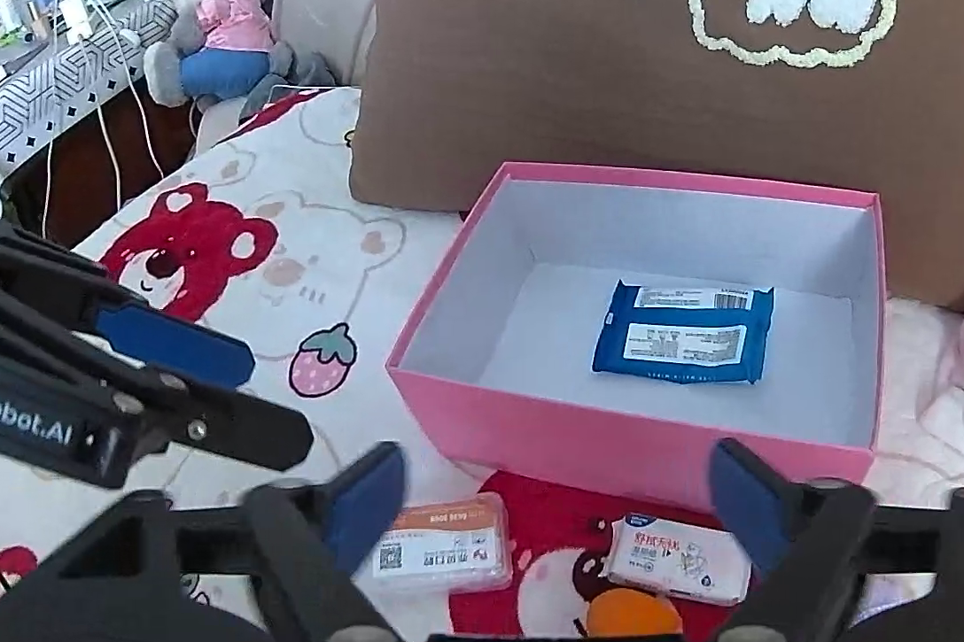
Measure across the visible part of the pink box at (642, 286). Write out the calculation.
Physical span ≈ 22.8 cm
Endpoints: (623, 496), (654, 170)
Apparent span = sqrt((654 - 623)^2 + (496 - 170)^2) = 327 px
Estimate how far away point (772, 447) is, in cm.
31.3
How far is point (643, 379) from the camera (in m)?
0.471
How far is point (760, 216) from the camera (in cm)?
45.6
